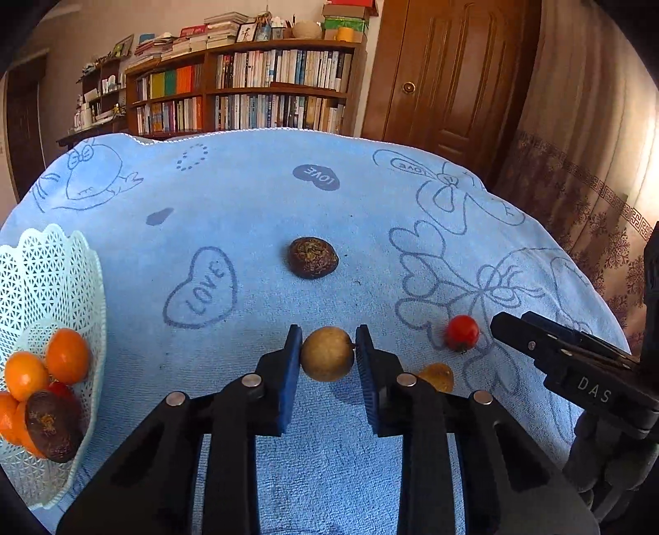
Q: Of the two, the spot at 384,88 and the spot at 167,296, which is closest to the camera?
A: the spot at 167,296
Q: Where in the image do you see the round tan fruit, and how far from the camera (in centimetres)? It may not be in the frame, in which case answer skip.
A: 328,354, 10.9 centimetres
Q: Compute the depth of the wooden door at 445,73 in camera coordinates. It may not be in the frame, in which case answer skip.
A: roughly 92.3 centimetres
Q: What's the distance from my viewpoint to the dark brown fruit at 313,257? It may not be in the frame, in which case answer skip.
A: roughly 19.7 centimetres
